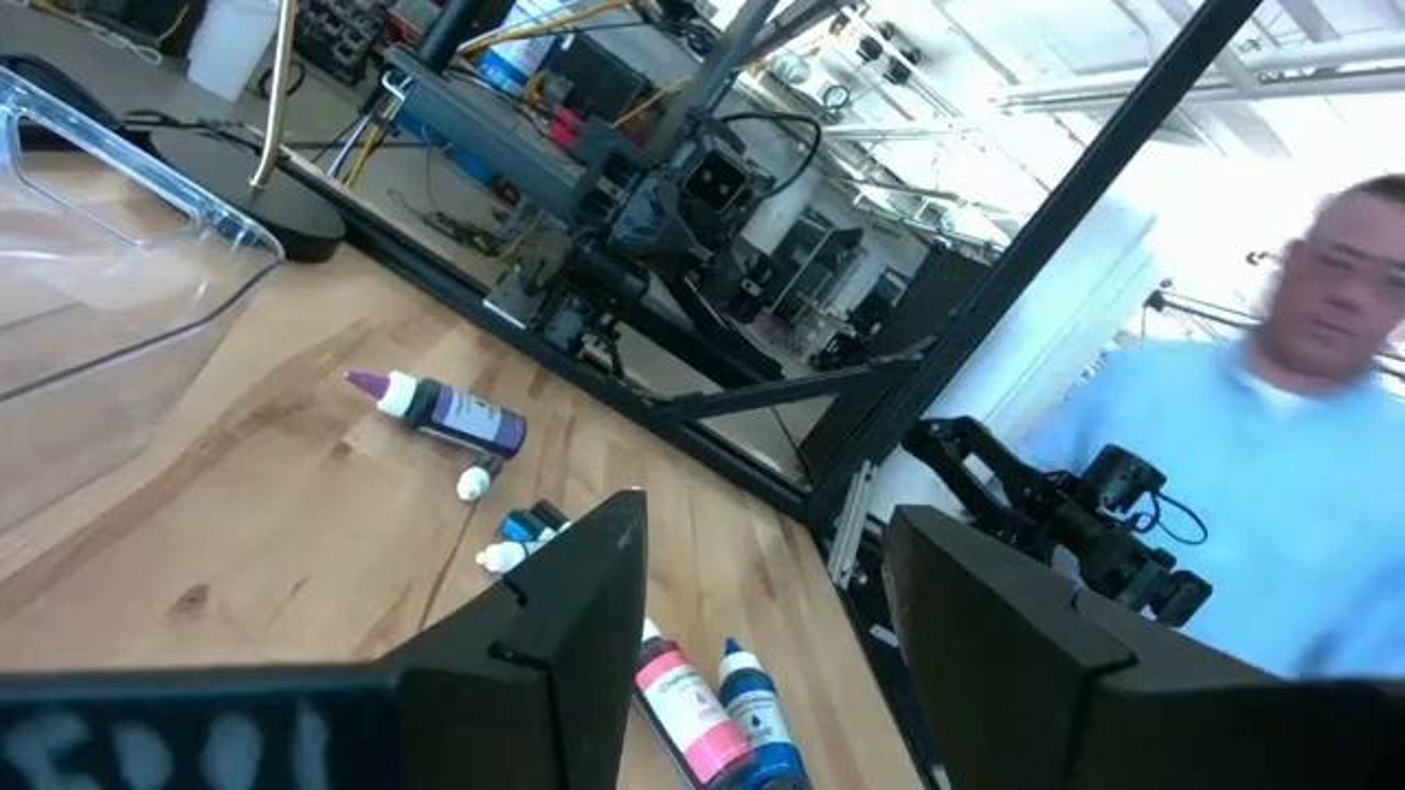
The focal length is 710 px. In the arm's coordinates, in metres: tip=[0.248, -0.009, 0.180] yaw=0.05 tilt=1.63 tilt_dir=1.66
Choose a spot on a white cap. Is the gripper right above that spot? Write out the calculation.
White cap: pixel (475, 481)
Going straight down, the gripper lands: below the picture
Offset right in the picture ≈ -0.058 m
Offset up in the picture ≈ 0.289 m
Picture right, in the arm's axes = (cos(yaw), sin(yaw)) = (cos(0.05), sin(0.05)) = (0.999, 0.050)
Picture up, in the arm's axes = (-sin(yaw), cos(yaw)) = (-0.050, 0.999)
Move = offset right * picture right + offset up * picture up = -0.058 * (0.999, 0.050) + 0.289 * (-0.050, 0.999) = (-0.072, 0.286) m
Target = tip + move = (0.248, -0.009) + (-0.072, 0.286) = (0.176, 0.277) m
Distance to move = sqrt((-0.072)^2 + 0.286^2) = 0.295 m
Lined up (within 0.02 m)? 0.295 >= 0.02, so no
